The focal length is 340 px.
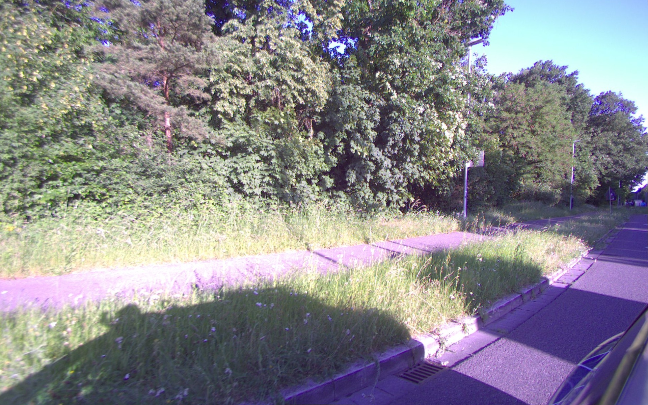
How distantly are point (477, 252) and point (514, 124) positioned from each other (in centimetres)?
3608

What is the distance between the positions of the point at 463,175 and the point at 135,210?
615 inches

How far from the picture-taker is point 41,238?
21.2 feet

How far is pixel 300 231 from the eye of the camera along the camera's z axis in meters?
9.17

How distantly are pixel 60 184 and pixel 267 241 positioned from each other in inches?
193

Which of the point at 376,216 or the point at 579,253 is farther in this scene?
the point at 376,216

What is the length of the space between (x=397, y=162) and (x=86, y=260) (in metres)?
10.4

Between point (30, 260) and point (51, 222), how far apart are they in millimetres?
2286

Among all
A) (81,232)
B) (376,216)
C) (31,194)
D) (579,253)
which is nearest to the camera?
(81,232)

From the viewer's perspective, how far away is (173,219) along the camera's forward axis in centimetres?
782

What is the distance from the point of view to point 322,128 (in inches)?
498

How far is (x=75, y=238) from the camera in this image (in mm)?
6399

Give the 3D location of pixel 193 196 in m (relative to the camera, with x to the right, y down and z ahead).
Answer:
(-3.28, -0.06, 8.72)

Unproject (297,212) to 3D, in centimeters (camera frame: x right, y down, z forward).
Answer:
(-63, 39, 958)

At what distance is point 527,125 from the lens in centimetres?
3623

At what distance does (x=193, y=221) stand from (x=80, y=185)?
2.48 m

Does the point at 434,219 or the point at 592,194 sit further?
the point at 592,194

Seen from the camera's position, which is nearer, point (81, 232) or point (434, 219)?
point (81, 232)

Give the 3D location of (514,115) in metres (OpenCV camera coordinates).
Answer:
(20.51, -8.42, 35.25)

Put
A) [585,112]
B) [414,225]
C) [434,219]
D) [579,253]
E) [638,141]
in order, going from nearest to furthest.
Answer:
[579,253], [414,225], [434,219], [585,112], [638,141]

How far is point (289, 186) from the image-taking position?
11879mm

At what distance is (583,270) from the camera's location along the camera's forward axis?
7618 millimetres

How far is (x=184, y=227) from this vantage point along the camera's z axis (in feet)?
25.1
